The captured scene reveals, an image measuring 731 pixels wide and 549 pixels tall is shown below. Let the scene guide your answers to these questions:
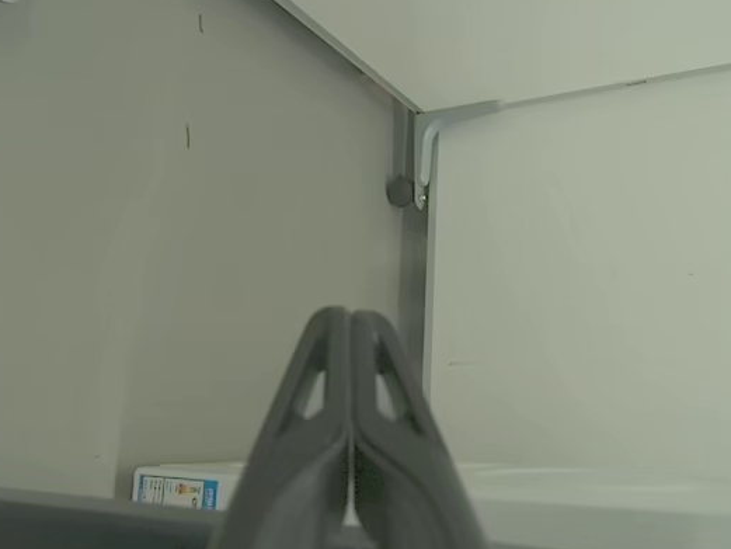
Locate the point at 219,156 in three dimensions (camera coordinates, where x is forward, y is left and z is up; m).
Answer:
(0.911, 0.193, 0.156)

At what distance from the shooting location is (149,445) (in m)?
0.719

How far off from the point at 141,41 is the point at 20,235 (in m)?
0.311

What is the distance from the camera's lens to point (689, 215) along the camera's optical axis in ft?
3.238

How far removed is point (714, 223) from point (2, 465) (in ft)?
3.013

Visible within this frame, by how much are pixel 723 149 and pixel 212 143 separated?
0.722 meters

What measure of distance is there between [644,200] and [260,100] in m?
0.590

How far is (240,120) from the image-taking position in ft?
3.188

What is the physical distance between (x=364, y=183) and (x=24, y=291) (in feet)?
2.422

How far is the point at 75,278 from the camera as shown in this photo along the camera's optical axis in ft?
2.219

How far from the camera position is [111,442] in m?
0.678

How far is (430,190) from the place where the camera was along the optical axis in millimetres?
1228

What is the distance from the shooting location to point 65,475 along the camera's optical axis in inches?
24.65

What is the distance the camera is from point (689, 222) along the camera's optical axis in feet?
3.233

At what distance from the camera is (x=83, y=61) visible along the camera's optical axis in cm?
73.2

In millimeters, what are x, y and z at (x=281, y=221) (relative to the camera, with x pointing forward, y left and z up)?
(1017, 123, 78)

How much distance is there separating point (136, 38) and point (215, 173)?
7.42 inches

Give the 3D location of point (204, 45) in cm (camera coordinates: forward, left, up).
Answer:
(92.7, 21.8, 31.0)
